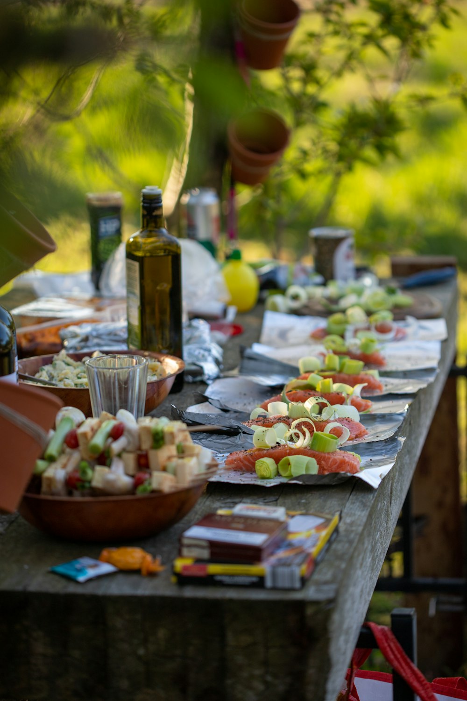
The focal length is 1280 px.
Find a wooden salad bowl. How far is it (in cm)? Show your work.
Pixel: (110, 512)
Edge pixels: (26, 519), (195, 503)
Apparent size = sqrt((195 - 26)^2 + (519 - 503)^2) = 170 px
Physical size ≈ 20.5 cm
Depth = focal length * physical size / apparent size = 1280 * 20.5 / 170 = 154.4 cm
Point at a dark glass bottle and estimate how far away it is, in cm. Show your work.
Pixel: (154, 282)
Edge pixels: (148, 186), (172, 390)
Apparent size = sqrt((172 - 148)^2 + (390 - 186)^2) = 205 px
Physical size ≈ 34.5 cm
Depth = focal length * physical size / apparent size = 1280 * 34.5 / 205 = 215.4 cm
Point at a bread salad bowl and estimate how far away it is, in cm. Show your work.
Pixel: (115, 476)
Edge pixels: (24, 495), (213, 460)
Apparent size = sqrt((213 - 24)^2 + (495 - 460)^2) = 192 px
Physical size ≈ 23.3 cm
Depth = focal length * physical size / apparent size = 1280 * 23.3 / 192 = 155.3 cm
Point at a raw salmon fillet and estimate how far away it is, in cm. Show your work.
Pixel: (286, 451)
Edge pixels: (228, 456), (358, 462)
Apparent size = sqrt((358 - 228)^2 + (462 - 456)^2) = 130 px
Physical size ≈ 18.1 cm
Depth = focal length * physical size / apparent size = 1280 * 18.1 / 130 = 178.2 cm
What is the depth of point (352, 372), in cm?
217.6
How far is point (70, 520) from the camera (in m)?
1.537
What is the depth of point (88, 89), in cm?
118.7
